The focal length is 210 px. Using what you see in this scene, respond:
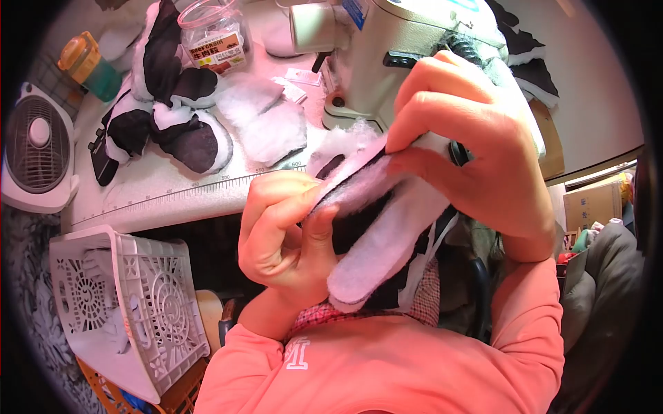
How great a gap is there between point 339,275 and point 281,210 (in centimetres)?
5.5

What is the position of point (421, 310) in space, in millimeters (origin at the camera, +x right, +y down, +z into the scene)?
(184, 213, 350)

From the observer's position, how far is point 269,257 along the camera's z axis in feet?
0.40

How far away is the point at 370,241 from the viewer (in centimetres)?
13.3

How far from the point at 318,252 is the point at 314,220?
24mm

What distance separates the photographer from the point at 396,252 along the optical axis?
131 millimetres

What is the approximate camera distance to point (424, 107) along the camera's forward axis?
7.8 centimetres

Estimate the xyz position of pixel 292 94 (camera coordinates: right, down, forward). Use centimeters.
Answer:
(-5.4, -16.4, 28.9)

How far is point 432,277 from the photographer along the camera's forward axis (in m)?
0.41

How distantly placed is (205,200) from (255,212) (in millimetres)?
189

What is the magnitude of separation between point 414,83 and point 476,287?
462mm

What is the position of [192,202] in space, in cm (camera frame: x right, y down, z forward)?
(-19.4, 0.0, 26.0)

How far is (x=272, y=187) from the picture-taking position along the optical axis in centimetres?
12.5

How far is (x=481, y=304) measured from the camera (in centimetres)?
33.7

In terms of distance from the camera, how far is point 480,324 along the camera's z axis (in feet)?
1.11

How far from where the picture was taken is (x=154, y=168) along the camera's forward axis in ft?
0.84
